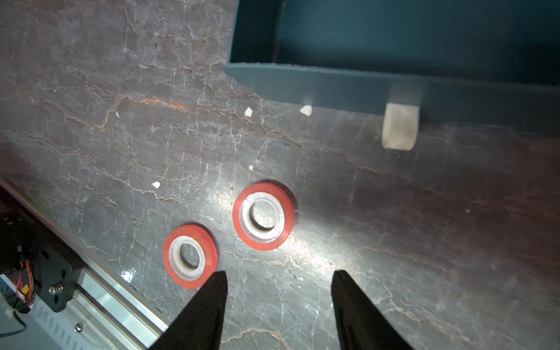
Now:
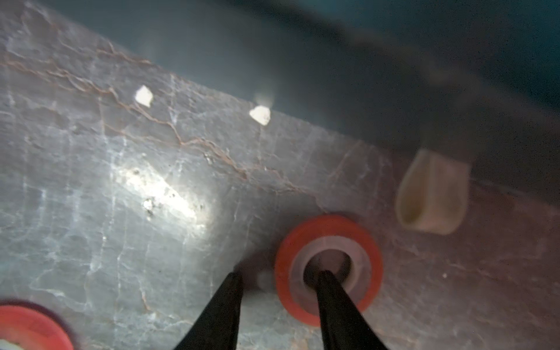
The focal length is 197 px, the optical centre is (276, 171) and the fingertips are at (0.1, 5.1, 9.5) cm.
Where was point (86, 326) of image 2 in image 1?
[222, 238]
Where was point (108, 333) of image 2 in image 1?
[232, 244]
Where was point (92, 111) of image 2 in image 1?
[227, 123]
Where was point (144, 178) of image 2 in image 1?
[250, 154]
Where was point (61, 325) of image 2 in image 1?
[210, 235]
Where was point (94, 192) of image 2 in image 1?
[227, 163]
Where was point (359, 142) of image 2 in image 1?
[371, 115]
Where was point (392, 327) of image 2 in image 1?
[424, 256]
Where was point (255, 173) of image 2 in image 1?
[306, 144]
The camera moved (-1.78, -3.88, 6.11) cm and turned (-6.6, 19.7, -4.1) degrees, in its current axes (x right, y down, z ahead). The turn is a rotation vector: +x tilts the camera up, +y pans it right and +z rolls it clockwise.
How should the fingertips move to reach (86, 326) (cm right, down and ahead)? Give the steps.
Match in image 1: (222, 238)
Lens distortion: small
With the camera's turn undone = (222, 238) rotated by (6.6, -19.7, 4.1) degrees = (137, 216)
Shift in y = 216 − 326 = -110 px
Pixels from centre = 216 − 171 = 45 px
Depth = (focal length × move down − pixels from centre × move ahead) ÷ shift = (197 × (-3.88) − 45 × 6.11) ÷ (-110) = (-764.36 − 274.95) ÷ (-110) = -1039.31 ÷ (-110) = 9.4 cm
Right of the camera ≈ -9.2 cm
Down from the camera ≈ 7.0 cm
Offset = (right, down, depth) − fingertips = (-9.2, 7.0, 9.4) − (0.1, 5.1, 9.5) = (-9.3, 1.9, -0.1) cm
Between the fingers? no
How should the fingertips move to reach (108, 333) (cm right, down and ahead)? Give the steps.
Match in image 1: (232, 244)
Lens distortion: small
With the camera's turn undone = (232, 244) rotated by (6.6, -19.7, 4.1) degrees = (150, 222)
Shift in y = 222 − 333 = -111 px
Pixels from centre = 222 − 171 = 51 px
Depth = (focal length × move down − pixels from centre × move ahead) ÷ shift = (197 × (-3.88) − 51 × 6.11) ÷ (-111) = (-764.36 − 311.61) ÷ (-111) = -1075.97 ÷ (-111) = 9.7 cm
Right of the camera ≈ -8.3 cm
Down from the camera ≈ 7.5 cm
Offset = (right, down, depth) − fingertips = (-8.3, 7.5, 9.7) − (0.1, 5.1, 9.5) = (-8.4, 2.4, 0.2) cm
Between the fingers? no
